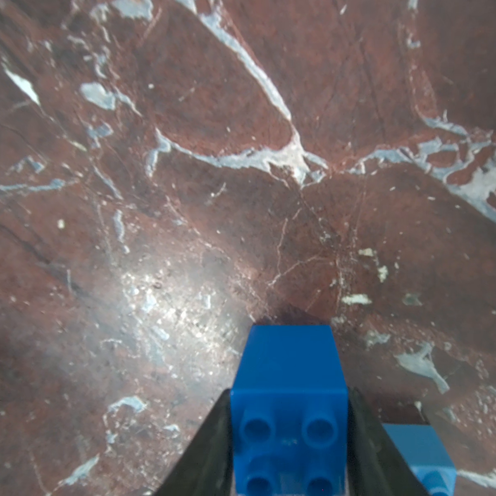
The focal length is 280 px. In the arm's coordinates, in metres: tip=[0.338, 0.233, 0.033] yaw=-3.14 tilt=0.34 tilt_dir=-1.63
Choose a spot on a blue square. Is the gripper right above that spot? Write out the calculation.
Blue square: pixel (287, 365)
Where the gripper would land: (290, 402)
Gap right in the picture ≈ -0.001 m
Gap up in the picture ≈ 0.016 m
Picture right, in the arm's axes = (cos(yaw), sin(yaw)) = (cos(-3.14), sin(-3.14)) = (-1.000, -0.002)
Picture up, in the arm's axes = (-sin(yaw), cos(yaw)) = (0.002, -1.000)
Move = gap right × picture right + gap up × picture up = -0.001 × (-1.000, -0.002) + 0.016 × (0.002, -1.000) = (0.001, -0.016) m
New position = tip + move = (0.338, 0.233) + (0.001, -0.016) = (0.339, 0.217) m
Length of the move = √(0.001² + (-0.016)²) = 0.016 m
Lined up (within 0.02 m)? 0.016 < 0.02, so yes
